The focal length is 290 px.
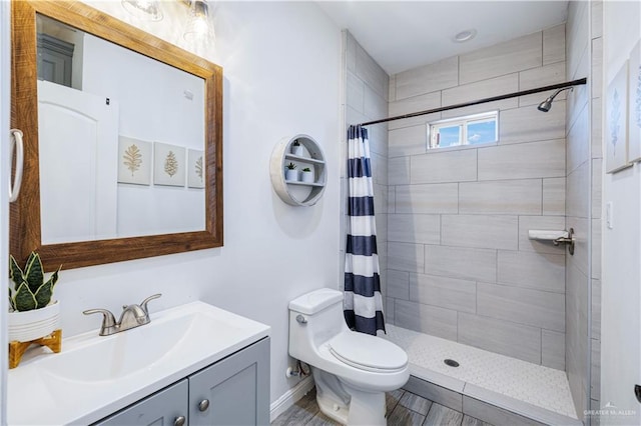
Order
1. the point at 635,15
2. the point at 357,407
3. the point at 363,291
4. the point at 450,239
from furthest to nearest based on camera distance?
the point at 450,239
the point at 363,291
the point at 357,407
the point at 635,15

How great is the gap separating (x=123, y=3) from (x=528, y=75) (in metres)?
2.75

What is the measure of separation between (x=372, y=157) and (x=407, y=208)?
2.09 ft

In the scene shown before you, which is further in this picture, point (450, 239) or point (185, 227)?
point (450, 239)

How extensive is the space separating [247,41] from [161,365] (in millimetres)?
1579

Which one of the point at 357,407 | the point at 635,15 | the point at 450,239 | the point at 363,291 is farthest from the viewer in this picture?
the point at 450,239

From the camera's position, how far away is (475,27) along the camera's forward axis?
2250 mm

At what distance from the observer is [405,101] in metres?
2.92

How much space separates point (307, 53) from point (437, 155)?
4.89 ft

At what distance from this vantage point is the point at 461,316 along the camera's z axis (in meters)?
2.60

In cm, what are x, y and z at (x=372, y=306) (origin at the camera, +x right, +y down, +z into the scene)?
(38, 69, 213)

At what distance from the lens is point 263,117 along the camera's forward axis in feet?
5.53

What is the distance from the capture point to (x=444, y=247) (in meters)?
2.68

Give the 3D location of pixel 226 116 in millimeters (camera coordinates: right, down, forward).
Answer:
(-483, -498, 1485)

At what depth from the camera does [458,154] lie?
261 centimetres

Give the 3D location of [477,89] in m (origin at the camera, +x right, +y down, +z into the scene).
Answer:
(1.39, -1.10, 2.55)

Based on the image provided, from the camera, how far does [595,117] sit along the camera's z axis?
1.45 metres

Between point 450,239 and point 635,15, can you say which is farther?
point 450,239

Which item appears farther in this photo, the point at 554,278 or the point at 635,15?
the point at 554,278

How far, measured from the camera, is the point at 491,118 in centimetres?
251

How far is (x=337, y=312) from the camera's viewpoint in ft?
6.39

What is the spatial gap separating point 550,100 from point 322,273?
73.7 inches

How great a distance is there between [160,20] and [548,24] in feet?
8.80
